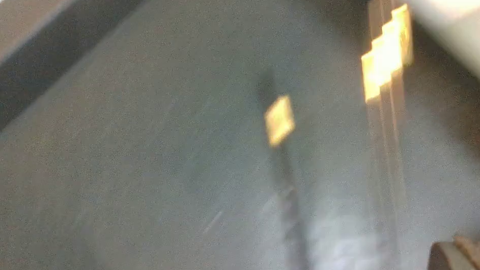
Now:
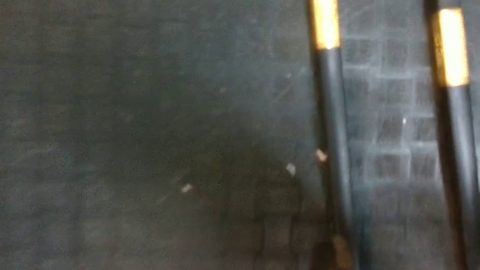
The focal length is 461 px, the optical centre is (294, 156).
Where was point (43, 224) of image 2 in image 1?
[136, 252]
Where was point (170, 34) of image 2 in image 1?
[203, 145]
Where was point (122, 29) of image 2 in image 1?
[178, 145]
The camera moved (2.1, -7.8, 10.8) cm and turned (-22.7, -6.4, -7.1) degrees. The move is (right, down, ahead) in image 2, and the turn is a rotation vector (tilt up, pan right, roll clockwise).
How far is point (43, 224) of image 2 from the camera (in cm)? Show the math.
In image 1: (136, 252)
Lens distortion: small
Without the rotation = (136, 252) rotated by (22.7, 6.4, 7.1) degrees = (193, 50)
Shift in y = 50 - 224 = -174 px
Pixels from centre = 50 - 156 = -106 px
Depth = (focal length × move down - pixels from centre × move ahead) / shift = (461 × (-7.8) - (-106) × 10.8) / (-174) = (-3595.8 - (-1144.8)) / (-174) = -2451 / (-174) = 14.1 cm
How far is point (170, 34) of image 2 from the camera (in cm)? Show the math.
In image 1: (203, 145)
Lens distortion: small
Without the rotation = (203, 145) rotated by (22.7, 6.4, 7.1) degrees = (264, -57)
Shift in x = 264 - 170 = 94 px
Pixels from centre = 264 - 294 = -30 px
Depth = (focal length × move right - pixels from centre × move ahead) / shift = (461 × 2.1 - (-30) × 10.8) / 94 = (968.1 - (-324)) / 94 = 1292.1 / 94 = 13.7 cm
